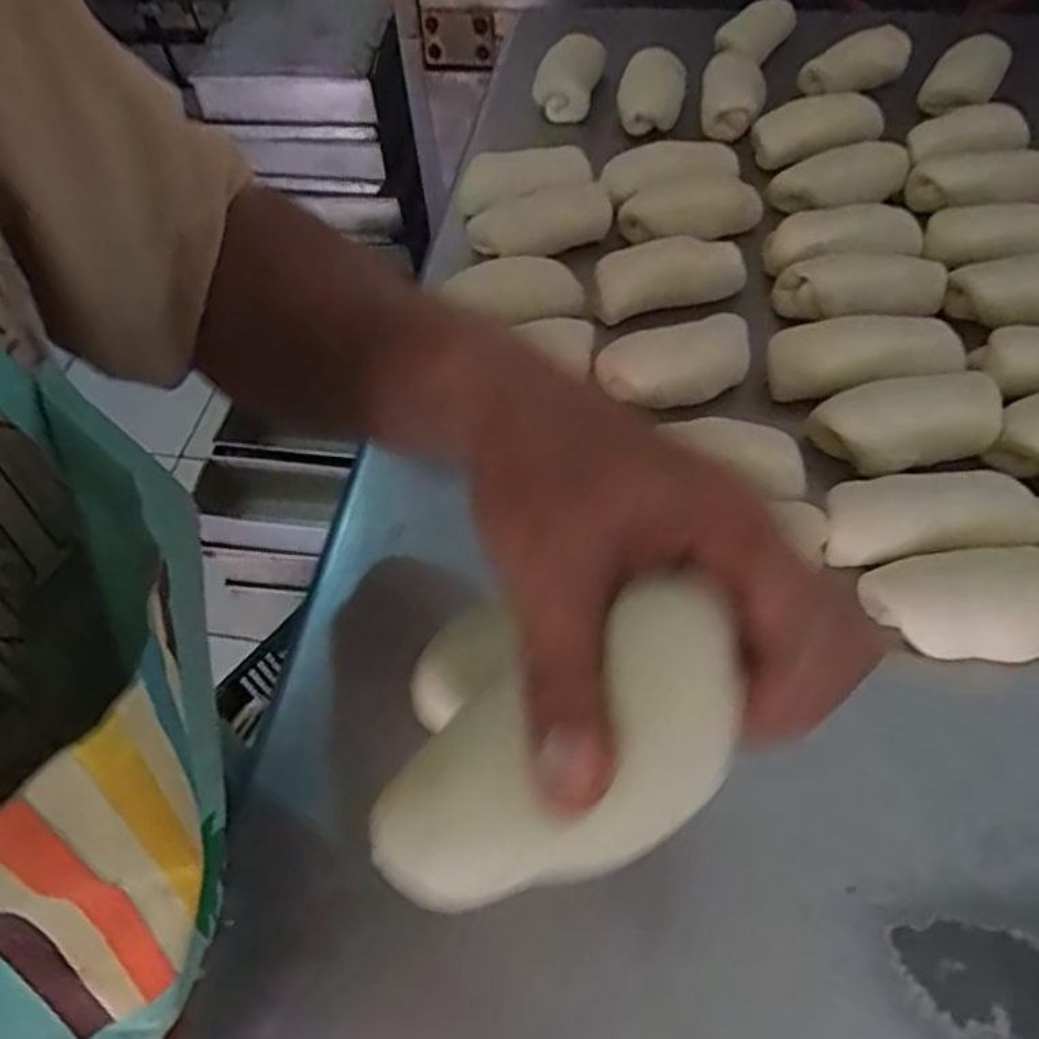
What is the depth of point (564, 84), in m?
0.768
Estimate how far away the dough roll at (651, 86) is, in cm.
74.8
